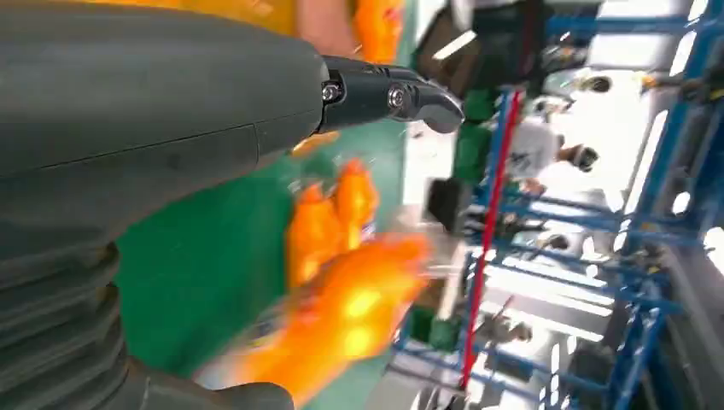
Q1. At what distance from the camera does the surface at (439, 287) appear?
A1. Roughly 1.006m

Q2. Please tell me the depth of the surface at (129, 313) as seen from the camera.
A2. Roughly 0.289m

Q3. How long would a straight line from the surface at (166, 362) to the surface at (555, 154) be?
A3. Roughly 2.502m

Q4. How far is the surface at (166, 362) from where the picture was taken?
A4. Roughly 0.327m

Q5. What is the distance between the camera and the surface at (452, 226)?
A5. Roughly 1.121m

Q6. How far does the surface at (129, 313) sit from the surface at (452, 226)?
A6. Roughly 0.945m

Q7. What's the depth to the surface at (161, 360)?
A7. Roughly 0.323m

